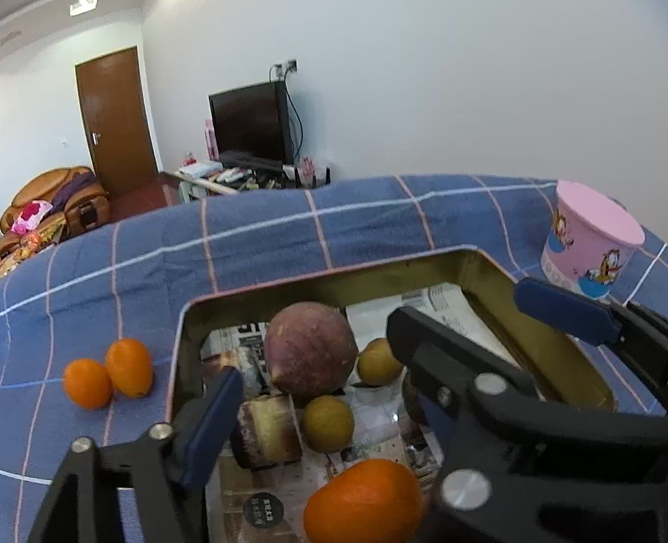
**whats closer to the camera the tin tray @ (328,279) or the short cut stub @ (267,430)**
the short cut stub

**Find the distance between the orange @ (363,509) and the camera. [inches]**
3.0 inches

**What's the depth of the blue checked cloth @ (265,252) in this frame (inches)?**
8.9 inches

